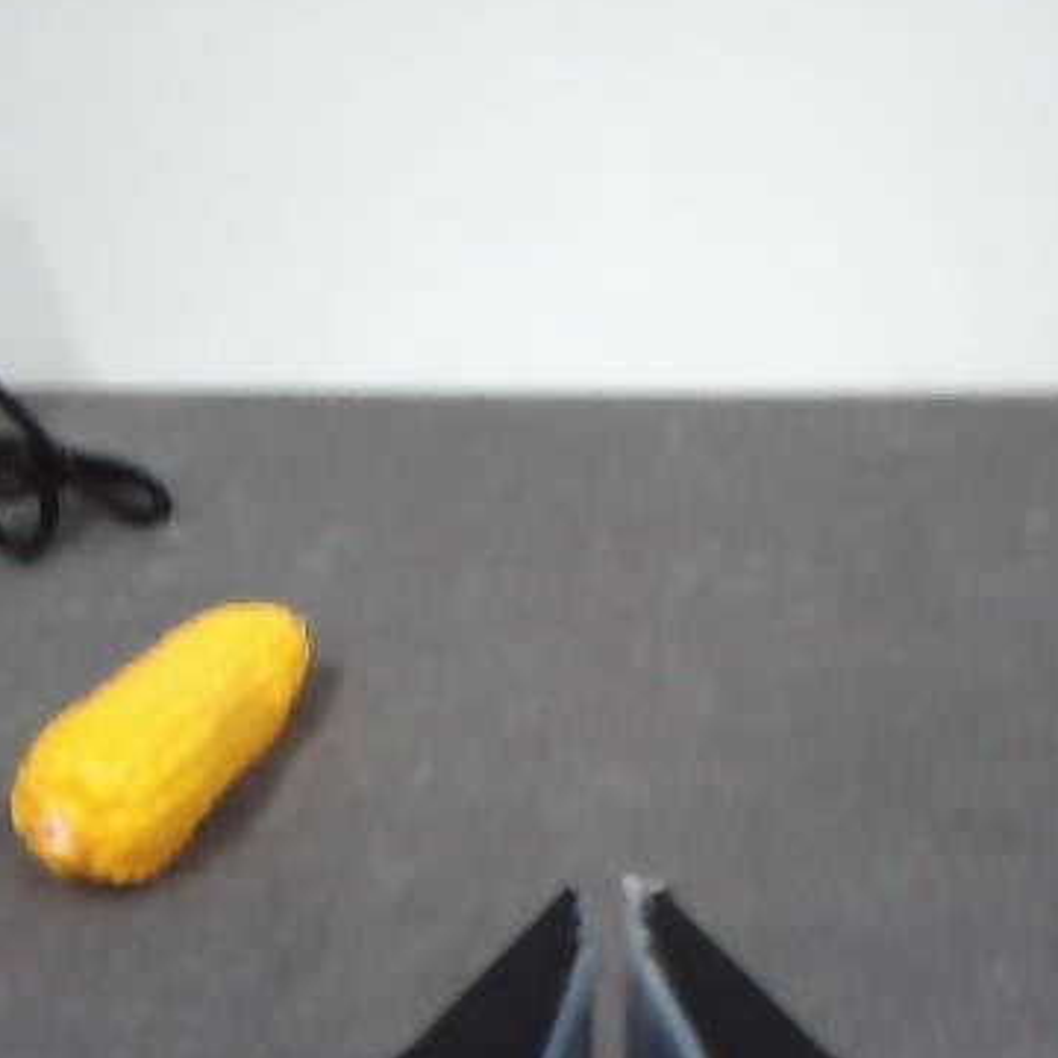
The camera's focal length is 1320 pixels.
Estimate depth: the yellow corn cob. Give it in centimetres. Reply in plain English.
About 34.1 centimetres from the camera.
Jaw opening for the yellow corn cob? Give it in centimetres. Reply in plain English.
Looks like 4.4 centimetres.
